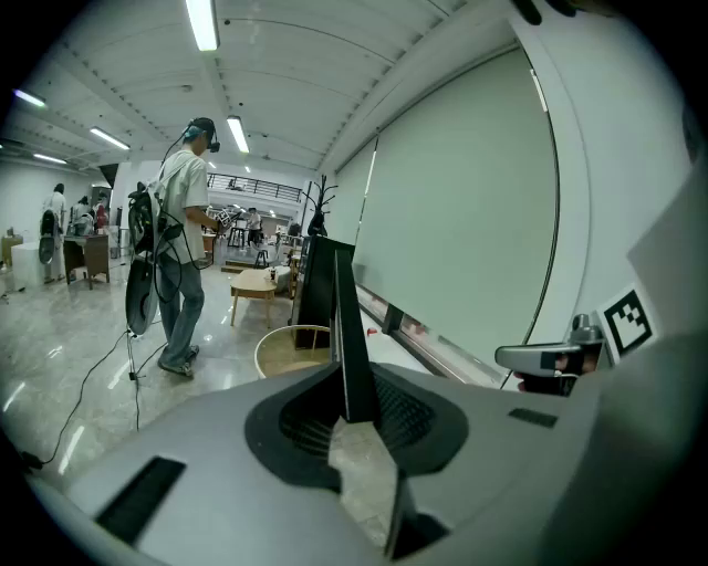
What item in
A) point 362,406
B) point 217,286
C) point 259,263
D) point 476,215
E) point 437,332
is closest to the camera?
point 362,406

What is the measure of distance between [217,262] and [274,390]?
190.42 inches

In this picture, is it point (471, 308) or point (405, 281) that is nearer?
point (471, 308)

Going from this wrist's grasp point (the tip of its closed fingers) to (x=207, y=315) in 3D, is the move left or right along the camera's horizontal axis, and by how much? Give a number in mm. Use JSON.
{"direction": "left", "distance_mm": 1700}

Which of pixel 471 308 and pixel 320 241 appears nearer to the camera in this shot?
pixel 471 308

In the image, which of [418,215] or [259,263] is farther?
[259,263]

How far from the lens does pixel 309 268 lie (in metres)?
1.35

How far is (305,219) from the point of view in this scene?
17.059 feet

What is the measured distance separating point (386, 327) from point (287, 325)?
1199mm

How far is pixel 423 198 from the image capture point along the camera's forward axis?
3.427 feet

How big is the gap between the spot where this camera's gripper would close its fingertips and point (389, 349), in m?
1.17

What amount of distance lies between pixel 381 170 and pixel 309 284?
1386 mm

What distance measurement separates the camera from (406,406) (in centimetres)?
6.6

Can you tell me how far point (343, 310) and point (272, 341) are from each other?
3.312 ft

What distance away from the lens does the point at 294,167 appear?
357.5cm

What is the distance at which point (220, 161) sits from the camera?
2.82 metres

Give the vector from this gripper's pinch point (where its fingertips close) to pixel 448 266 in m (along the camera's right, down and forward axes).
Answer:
(0.513, -0.144, 0.741)

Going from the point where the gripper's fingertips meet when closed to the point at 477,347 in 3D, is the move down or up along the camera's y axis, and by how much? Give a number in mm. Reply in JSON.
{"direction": "down", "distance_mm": 250}

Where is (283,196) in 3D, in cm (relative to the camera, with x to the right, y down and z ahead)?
(-245.8, -306.8, 525.7)

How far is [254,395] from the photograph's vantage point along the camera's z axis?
6.1cm

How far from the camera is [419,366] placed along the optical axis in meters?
1.02

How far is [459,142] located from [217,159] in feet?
15.80

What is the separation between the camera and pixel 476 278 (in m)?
0.71

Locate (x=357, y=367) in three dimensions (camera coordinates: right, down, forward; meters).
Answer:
(0.003, 0.053, 0.098)

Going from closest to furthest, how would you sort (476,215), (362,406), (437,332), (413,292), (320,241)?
(362,406) → (476,215) → (437,332) → (413,292) → (320,241)

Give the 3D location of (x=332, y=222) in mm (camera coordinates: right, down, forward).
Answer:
(-378, -1074, 2852)

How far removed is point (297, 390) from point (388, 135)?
7.355 feet
